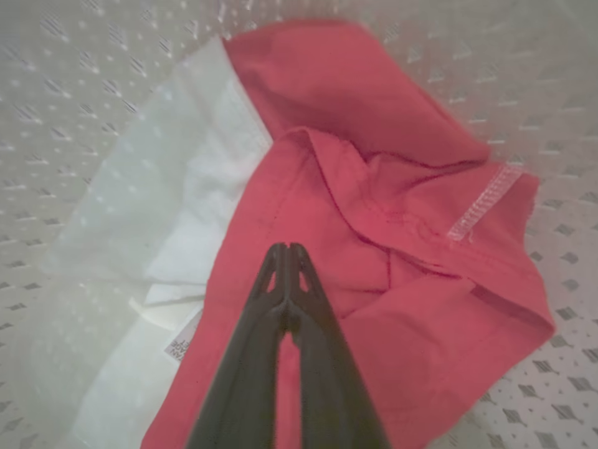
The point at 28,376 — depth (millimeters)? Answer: It's 168mm away.
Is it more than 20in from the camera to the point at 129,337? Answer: No.
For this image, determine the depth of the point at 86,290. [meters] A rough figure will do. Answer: 0.17m from the camera.
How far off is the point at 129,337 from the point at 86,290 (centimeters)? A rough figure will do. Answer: Close to 4cm.
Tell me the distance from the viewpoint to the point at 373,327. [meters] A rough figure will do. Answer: Around 0.15m.
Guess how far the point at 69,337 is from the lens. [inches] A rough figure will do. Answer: Roughly 7in from the viewpoint.
